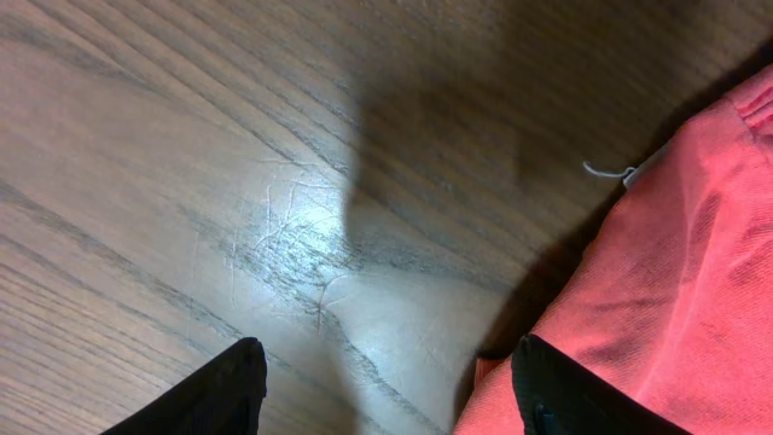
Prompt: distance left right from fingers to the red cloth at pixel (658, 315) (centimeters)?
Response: 9.5 cm to the right, roughly.

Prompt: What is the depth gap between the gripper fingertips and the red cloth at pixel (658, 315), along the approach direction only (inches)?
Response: Estimated 1.4 in.

